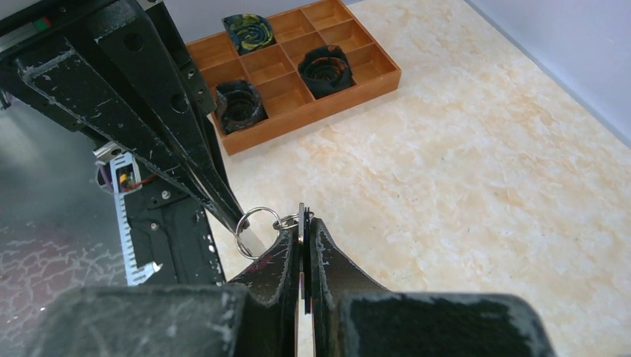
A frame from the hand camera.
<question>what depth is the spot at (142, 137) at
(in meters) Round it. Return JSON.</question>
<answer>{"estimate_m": 0.15}</answer>
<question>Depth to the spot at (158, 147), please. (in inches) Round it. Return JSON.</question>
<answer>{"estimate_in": 6}</answer>
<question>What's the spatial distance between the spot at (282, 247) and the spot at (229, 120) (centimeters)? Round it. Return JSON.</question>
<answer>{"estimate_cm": 45}</answer>
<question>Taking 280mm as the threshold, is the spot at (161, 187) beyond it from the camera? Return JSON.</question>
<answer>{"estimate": true}</answer>
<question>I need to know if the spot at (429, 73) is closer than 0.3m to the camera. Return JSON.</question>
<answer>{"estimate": false}</answer>
